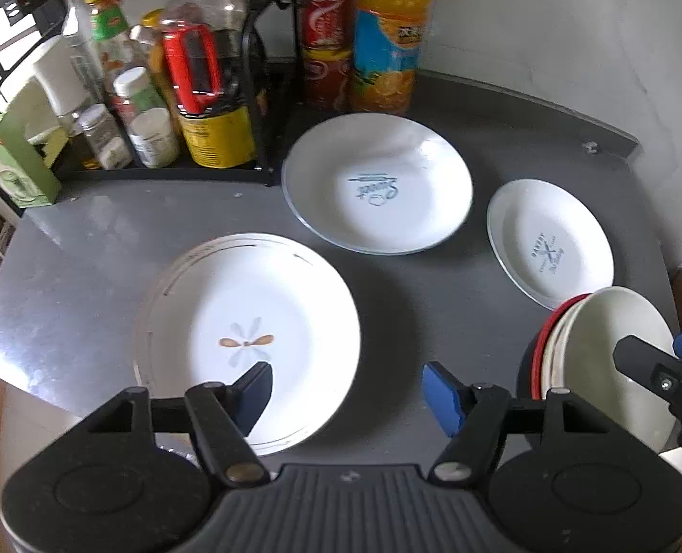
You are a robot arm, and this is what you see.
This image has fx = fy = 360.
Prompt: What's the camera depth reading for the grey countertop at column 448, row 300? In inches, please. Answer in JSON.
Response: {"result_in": 13.8}

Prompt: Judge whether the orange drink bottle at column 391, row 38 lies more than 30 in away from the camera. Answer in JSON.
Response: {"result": false}

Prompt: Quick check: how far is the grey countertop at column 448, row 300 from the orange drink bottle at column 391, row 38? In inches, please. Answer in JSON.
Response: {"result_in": 11.6}

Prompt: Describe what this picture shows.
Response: A black robot gripper is held over a grey countertop with white plates, a stack of bowls, and a rack of bottles and jars near the wall.

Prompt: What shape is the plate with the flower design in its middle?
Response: The plate is round.

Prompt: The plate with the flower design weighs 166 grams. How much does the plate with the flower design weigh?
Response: 166 grams

